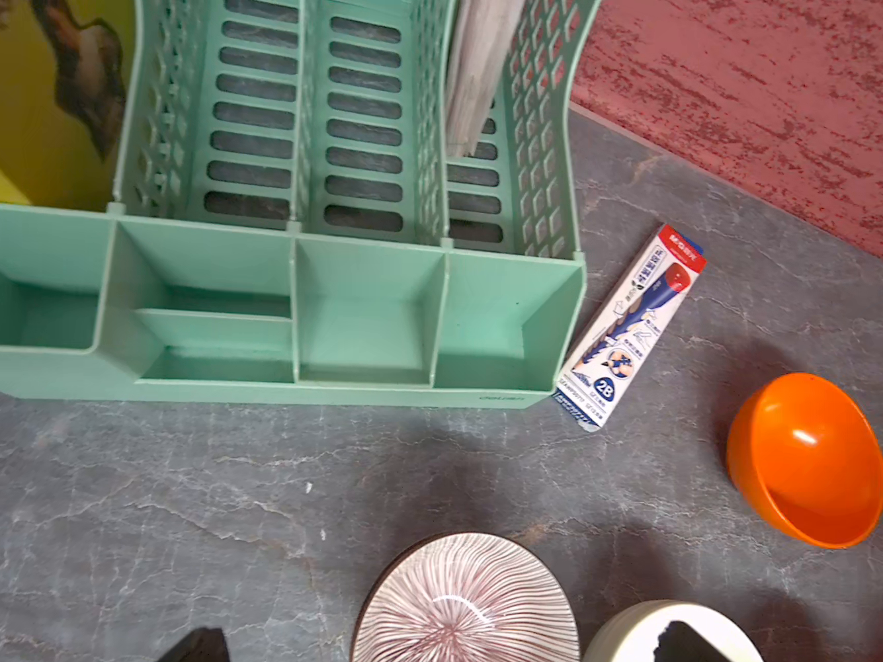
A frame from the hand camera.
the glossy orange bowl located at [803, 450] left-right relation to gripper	right
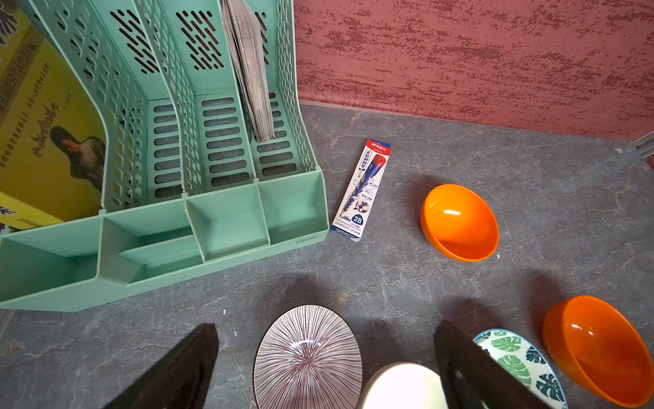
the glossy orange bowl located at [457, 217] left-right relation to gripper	right
